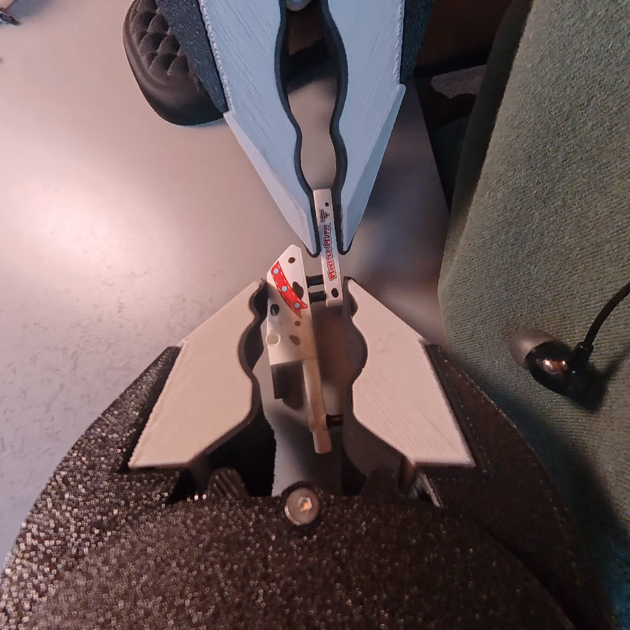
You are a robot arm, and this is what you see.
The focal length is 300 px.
The black knobbly tyre @ (158, 63) — depth? I need it in cm. No need to be exact. Spell it out. nineteen centimetres
I want to know how far the pale grey table @ (69, 229) is from the camera. I need it in cm. No need to be exact. Spell it out. nineteen centimetres
I'd like to know the distance between the black knobbly tyre @ (158, 63) and the pale grey table @ (69, 229). I need it in cm. No need to be exact. Spell it out. twelve centimetres
